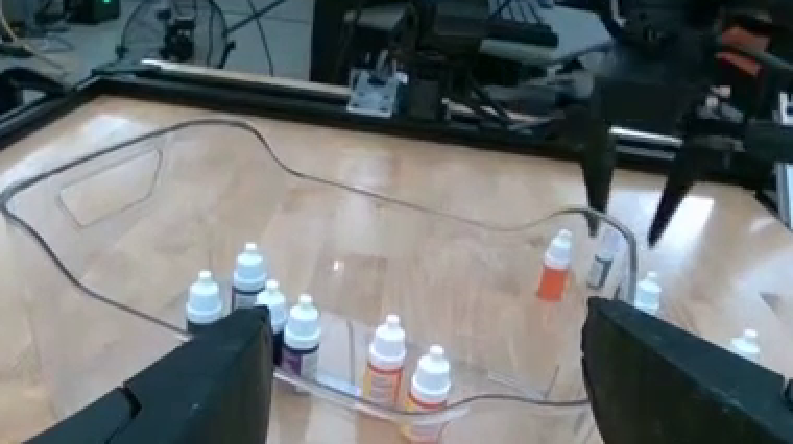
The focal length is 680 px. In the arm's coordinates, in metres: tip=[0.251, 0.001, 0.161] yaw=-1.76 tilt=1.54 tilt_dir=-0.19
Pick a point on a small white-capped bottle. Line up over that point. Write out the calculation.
Small white-capped bottle: pixel (305, 317)
Where the gripper would land: below the image
Error right in the image ~ -0.022 m
Error up in the image ~ 0.202 m
Image right, in the arm's axes = (cos(yaw), sin(yaw)) = (cos(-1.76), sin(-1.76)) = (-0.188, -0.982)
Image up, in the arm's axes = (-sin(yaw), cos(yaw)) = (0.982, -0.188)
Move = error right * image right + error up * image up = -0.022 * (-0.188, -0.982) + 0.202 * (0.982, -0.188) = (0.203, -0.016) m
Goal = tip + move = (0.251, 0.001) + (0.203, -0.016) = (0.454, -0.015) m
Distance to move = sqrt(0.203**2 + (-0.016)**2) = 0.204 m
Lined up before moving (within 0.02 m)? 0.204 >= 0.02, so no
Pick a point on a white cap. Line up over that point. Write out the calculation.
White cap: pixel (203, 299)
Where the gripper would land: below the image
Error right in the image ~ -0.083 m
Error up in the image ~ 0.241 m
Image right, in the arm's axes = (cos(yaw), sin(yaw)) = (cos(-1.76), sin(-1.76)) = (-0.188, -0.982)
Image up, in the arm's axes = (-sin(yaw), cos(yaw)) = (0.982, -0.188)
Move = error right * image right + error up * image up = -0.083 * (-0.188, -0.982) + 0.241 * (0.982, -0.188) = (0.252, 0.036) m
Goal = tip + move = (0.251, 0.001) + (0.252, 0.036) = (0.503, 0.037) m
Distance to move = sqrt(0.252**2 + 0.036**2) = 0.255 m
Lined up before moving (within 0.02 m)? 0.255 >= 0.02, so no
